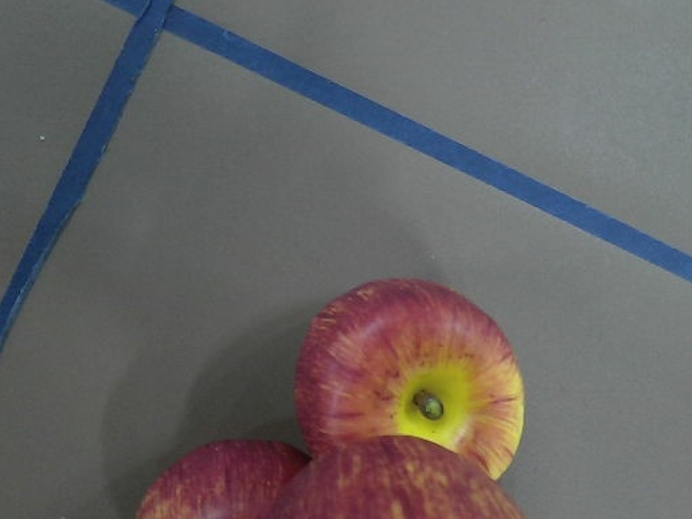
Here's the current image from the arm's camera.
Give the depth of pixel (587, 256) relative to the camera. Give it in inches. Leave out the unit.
9.7
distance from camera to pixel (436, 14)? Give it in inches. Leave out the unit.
9.4
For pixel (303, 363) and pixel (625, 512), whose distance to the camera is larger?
pixel (625, 512)
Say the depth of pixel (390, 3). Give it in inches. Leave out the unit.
9.3
